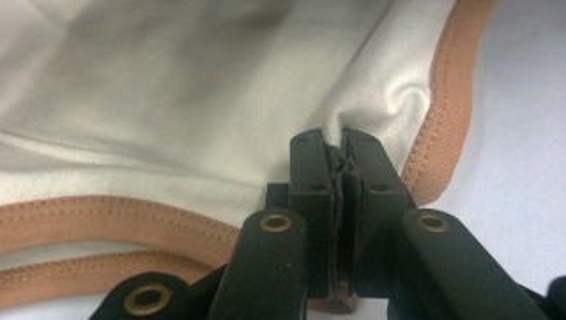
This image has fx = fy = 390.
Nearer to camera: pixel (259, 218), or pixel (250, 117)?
pixel (259, 218)
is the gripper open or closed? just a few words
closed, or nearly so
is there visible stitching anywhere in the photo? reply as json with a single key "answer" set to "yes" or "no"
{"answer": "yes"}
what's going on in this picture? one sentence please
a black robot gripper is pinching a piece of cream fabric with tan stitched edges, lying on a pale surface.
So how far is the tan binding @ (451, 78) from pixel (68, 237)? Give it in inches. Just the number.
4.5
